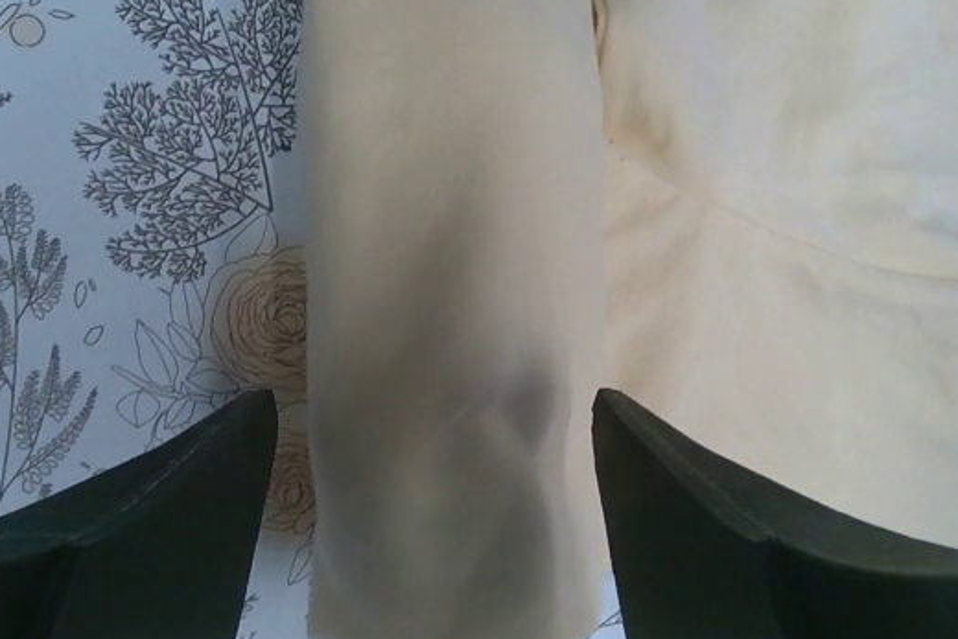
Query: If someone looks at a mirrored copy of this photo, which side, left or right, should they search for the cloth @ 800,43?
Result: left
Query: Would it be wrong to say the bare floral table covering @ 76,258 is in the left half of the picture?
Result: no
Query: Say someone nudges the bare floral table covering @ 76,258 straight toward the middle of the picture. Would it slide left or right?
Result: right
